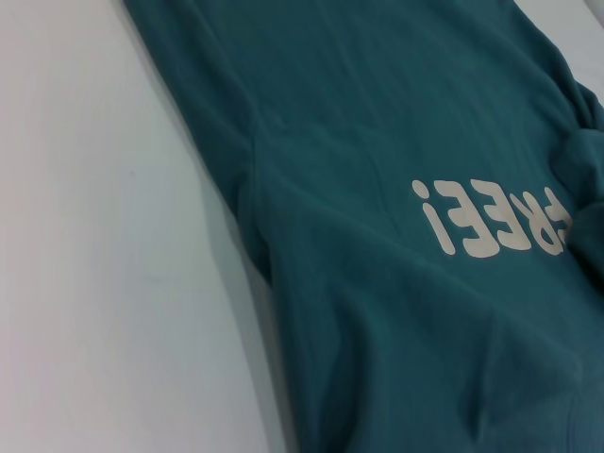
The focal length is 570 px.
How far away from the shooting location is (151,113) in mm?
248

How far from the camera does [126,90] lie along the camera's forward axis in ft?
0.813

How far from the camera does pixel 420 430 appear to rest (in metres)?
0.210

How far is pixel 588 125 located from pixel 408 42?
0.194 meters

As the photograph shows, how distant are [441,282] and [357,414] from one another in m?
0.070

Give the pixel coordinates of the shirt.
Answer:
[378, 235]

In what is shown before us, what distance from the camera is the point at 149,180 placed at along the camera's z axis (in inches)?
8.96

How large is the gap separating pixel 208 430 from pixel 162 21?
0.196 m

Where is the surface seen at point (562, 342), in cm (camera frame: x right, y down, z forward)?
(14.8, 6.2, 32.2)

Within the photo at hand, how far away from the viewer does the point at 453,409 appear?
225 millimetres

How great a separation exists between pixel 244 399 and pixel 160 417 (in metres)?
0.031

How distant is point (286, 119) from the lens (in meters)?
0.286

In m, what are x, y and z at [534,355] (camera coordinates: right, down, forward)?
(0.099, 0.052, 0.240)

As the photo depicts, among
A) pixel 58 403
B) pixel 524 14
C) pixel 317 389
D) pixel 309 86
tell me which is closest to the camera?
pixel 58 403

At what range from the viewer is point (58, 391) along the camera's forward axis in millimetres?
168

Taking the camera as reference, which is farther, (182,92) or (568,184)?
(568,184)

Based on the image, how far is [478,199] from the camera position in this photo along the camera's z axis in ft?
1.171

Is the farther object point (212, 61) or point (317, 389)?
point (212, 61)
